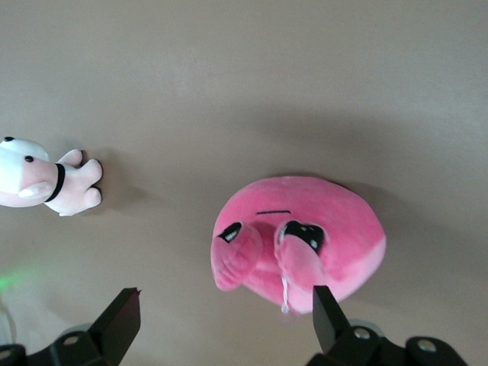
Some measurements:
Input: how much do i slide the jaws over and up or down so they're lined up on the pink toy at (33, 181)
A. right: 31.8 centimetres / up: 3.0 centimetres
B. right: 31.8 centimetres / down: 3.0 centimetres
C. left: 31.8 centimetres / up: 3.0 centimetres
D. left: 31.8 centimetres / down: 3.0 centimetres
Output: C
Input: Forward distance along the gripper's axis, fingertips to the pink toy at (33, 181)?
A. 48.9 centimetres
B. 30.1 centimetres
Output: B
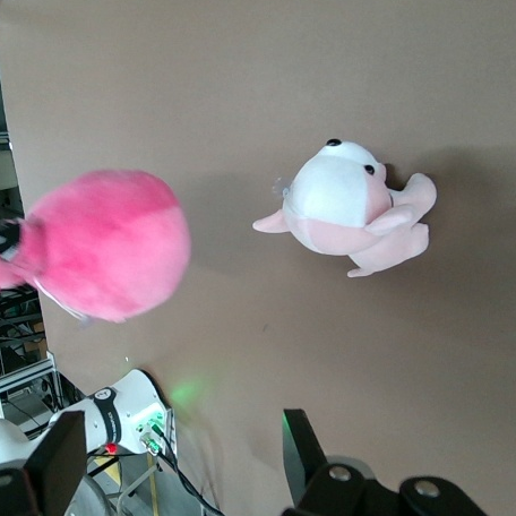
Input: how much do i slide the jaws over and up or down so they're lined up on the pink toy at (341, 212)
A. right: 13.3 centimetres / up: 8.0 centimetres
B. left: 13.3 centimetres / down: 8.0 centimetres
C. left: 13.3 centimetres / up: 8.0 centimetres
D. right: 13.3 centimetres / down: 8.0 centimetres
Output: A
Input: Forward distance along the gripper's axis, fingertips to the pink toy at (341, 212)?
A. 226.9 centimetres
B. 52.3 centimetres
C. 108.9 centimetres
D. 25.1 centimetres
Output: D
